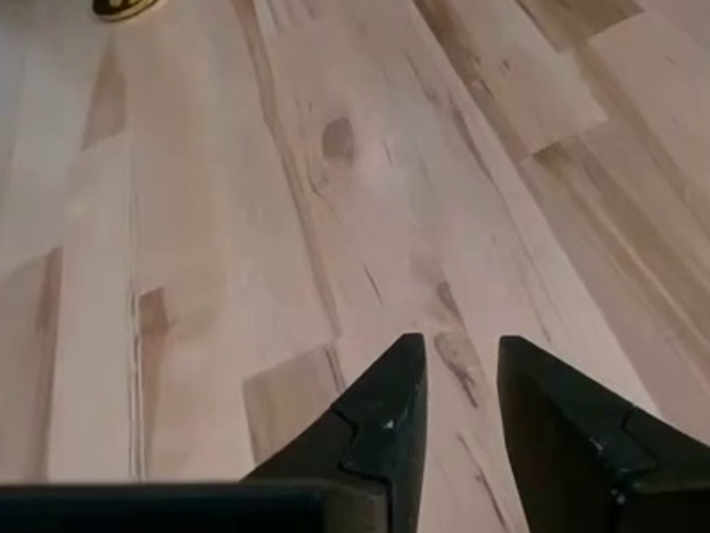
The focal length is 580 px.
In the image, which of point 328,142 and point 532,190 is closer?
point 532,190

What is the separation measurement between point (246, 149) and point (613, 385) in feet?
0.697

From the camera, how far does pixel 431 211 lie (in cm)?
23.9

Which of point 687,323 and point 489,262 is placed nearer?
point 687,323

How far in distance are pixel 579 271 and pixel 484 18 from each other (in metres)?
0.158

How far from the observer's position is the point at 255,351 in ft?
0.775

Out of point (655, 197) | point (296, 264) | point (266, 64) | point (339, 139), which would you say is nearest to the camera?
point (655, 197)

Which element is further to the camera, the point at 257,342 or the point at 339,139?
the point at 339,139

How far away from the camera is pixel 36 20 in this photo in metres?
0.486

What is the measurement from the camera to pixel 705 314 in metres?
0.175

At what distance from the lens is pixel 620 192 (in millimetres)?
209

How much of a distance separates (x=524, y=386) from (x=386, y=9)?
28.9 cm

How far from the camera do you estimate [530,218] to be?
0.218 m

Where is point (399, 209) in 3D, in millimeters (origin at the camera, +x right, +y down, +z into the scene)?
(20, -24, 246)

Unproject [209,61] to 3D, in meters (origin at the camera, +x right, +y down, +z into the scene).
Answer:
(-0.088, -0.126, 0.361)

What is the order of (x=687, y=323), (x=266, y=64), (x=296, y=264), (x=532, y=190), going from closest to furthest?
(x=687, y=323)
(x=532, y=190)
(x=296, y=264)
(x=266, y=64)

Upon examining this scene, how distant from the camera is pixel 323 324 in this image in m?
0.230

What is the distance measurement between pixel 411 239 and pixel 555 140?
0.073 metres

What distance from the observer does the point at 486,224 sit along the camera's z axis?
22.5 centimetres

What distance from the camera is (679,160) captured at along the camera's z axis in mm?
206

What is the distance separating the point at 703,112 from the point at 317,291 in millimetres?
171

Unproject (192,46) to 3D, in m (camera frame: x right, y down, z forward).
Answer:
(-0.103, -0.140, 0.378)

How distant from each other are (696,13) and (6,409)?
0.356m
